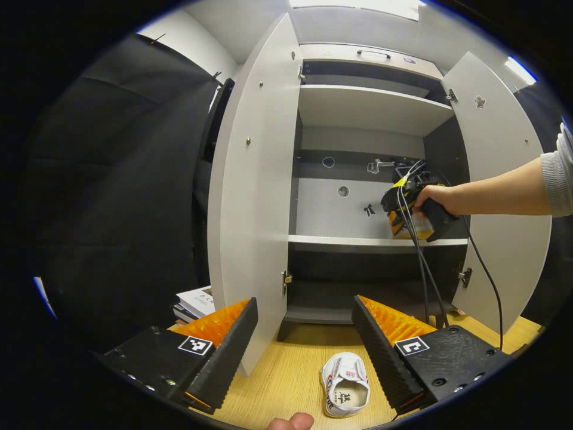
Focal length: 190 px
Q1. How far does the spot at <447, 131> lie from the point of view of this shot?
A1. around 17in

Q2. In this picture, how far from the camera is the spot at <371, 214>?
A2. around 27in

Q3. depth from camera for the spot at <374, 126>
A3. around 26in

Q4. Which is nearer in depth, the spot at <327, 323> or the spot at <315, 284>?
A4. the spot at <327, 323>

Q5. does the spot at <268, 117> sit closer to the lens than the spot at <413, 308> does
A5. yep

